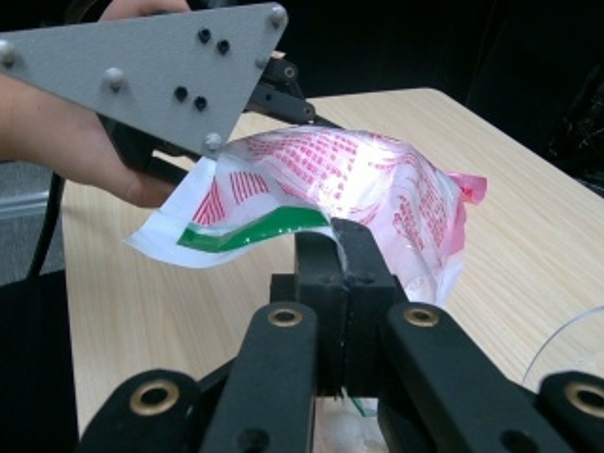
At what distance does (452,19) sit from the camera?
137.6 centimetres

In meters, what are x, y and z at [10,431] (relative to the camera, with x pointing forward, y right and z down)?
(0.311, -0.226, 0.159)

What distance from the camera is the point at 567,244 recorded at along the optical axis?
0.439m

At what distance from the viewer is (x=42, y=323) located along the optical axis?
36.7 cm

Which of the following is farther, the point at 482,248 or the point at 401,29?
the point at 401,29

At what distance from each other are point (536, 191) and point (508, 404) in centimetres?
53.3

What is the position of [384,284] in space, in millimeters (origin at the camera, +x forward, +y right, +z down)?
(81, 16, 11)

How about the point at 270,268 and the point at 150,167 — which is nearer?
the point at 150,167

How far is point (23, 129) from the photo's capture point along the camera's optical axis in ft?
0.711

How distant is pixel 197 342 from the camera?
0.299 meters

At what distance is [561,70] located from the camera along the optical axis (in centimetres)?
136.2

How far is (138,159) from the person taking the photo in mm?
182

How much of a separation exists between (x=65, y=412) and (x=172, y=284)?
0.137m

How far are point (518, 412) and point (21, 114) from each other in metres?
0.255

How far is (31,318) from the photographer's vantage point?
36.9 cm

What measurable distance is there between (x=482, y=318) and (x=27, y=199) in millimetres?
1393

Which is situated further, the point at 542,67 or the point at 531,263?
the point at 542,67

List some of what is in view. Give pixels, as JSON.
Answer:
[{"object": "bag", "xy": [338, 180]}]
